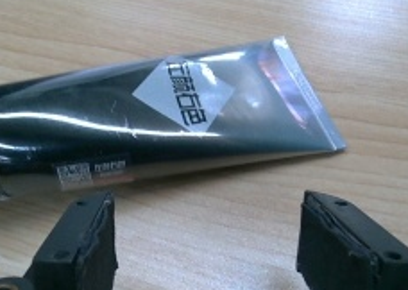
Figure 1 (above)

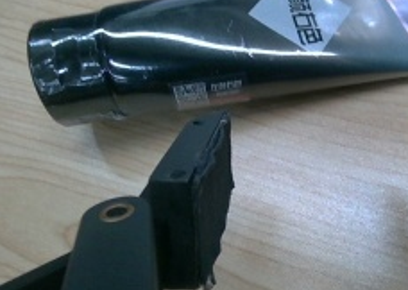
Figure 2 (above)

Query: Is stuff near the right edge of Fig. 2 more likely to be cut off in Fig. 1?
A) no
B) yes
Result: A
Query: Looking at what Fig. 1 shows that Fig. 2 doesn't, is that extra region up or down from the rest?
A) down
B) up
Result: B
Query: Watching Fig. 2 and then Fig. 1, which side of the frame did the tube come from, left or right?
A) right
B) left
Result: A
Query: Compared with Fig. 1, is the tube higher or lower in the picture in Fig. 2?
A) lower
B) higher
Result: B
